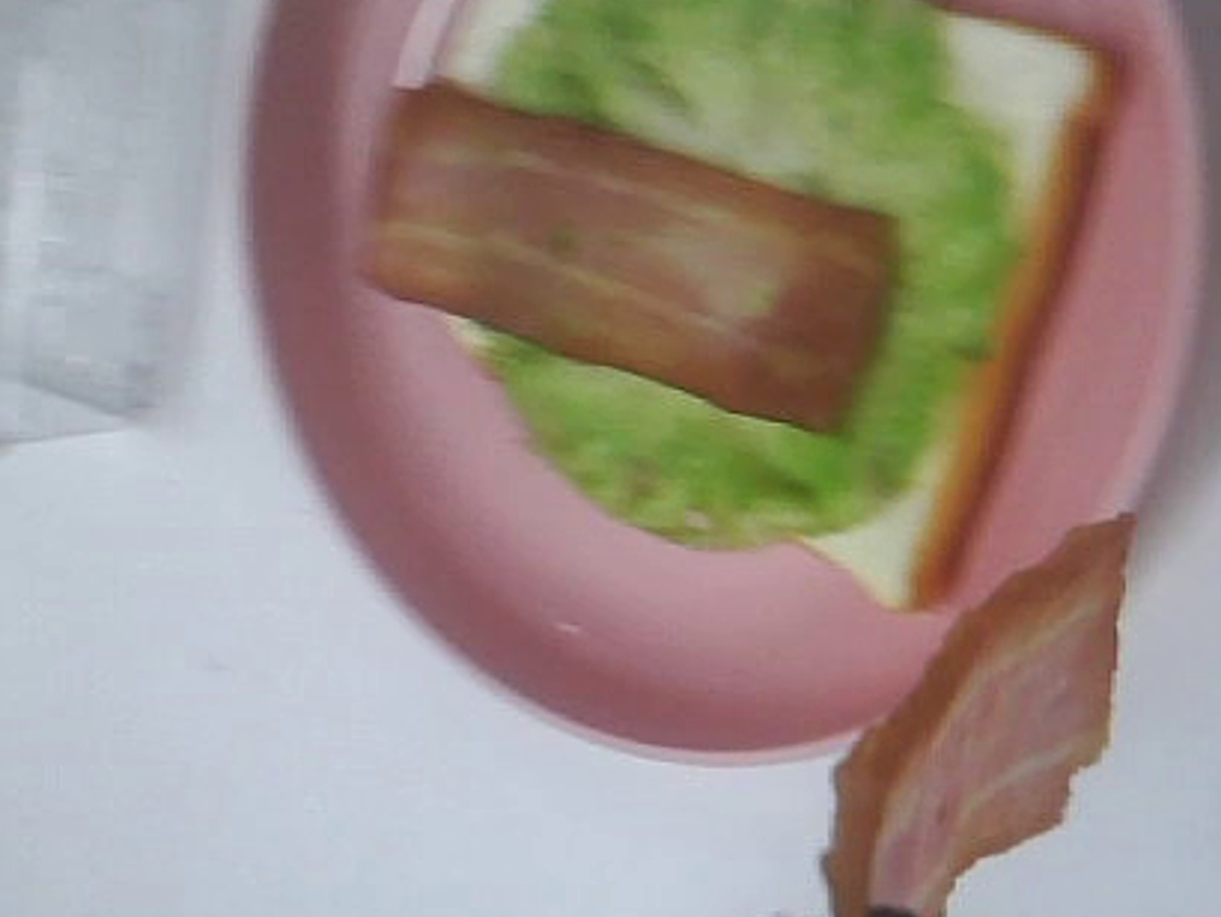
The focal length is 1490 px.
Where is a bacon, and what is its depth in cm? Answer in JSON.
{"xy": [597, 245], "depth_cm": 29.3}
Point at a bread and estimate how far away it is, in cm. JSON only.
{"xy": [1037, 84], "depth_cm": 26.2}
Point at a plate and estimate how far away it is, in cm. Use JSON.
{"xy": [740, 656], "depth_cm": 31.9}
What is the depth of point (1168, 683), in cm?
29.4
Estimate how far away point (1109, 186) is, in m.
0.273
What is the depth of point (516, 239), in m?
0.299
